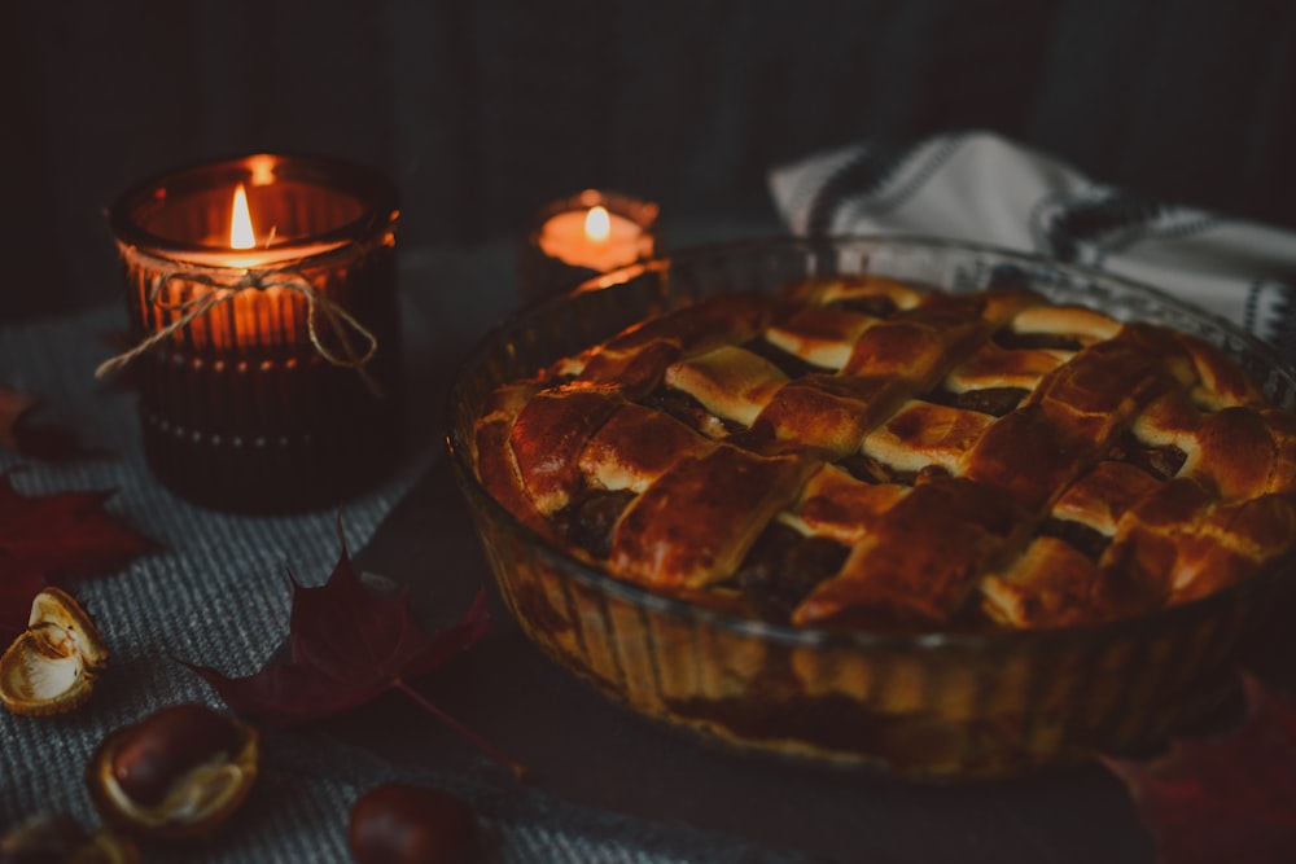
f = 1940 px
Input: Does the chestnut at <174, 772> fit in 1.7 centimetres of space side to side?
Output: no
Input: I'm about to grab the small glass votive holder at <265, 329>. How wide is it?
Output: 8.6 centimetres
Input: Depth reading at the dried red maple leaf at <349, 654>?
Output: 49.2 centimetres
